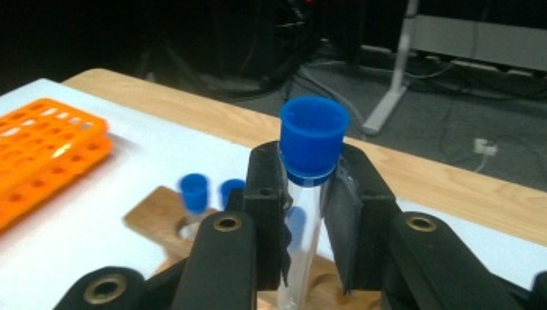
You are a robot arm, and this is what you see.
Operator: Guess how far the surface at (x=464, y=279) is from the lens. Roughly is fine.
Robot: The camera is 5cm from the surface at (x=464, y=279).
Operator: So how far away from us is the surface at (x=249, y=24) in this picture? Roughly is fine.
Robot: Looks like 151cm.
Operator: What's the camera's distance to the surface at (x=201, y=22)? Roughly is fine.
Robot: About 153cm from the camera.
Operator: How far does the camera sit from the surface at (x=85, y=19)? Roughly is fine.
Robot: It's roughly 131cm from the lens.
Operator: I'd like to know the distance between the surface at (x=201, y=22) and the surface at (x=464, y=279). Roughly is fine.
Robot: They're about 164cm apart.
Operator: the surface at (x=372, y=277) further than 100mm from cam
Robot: No.
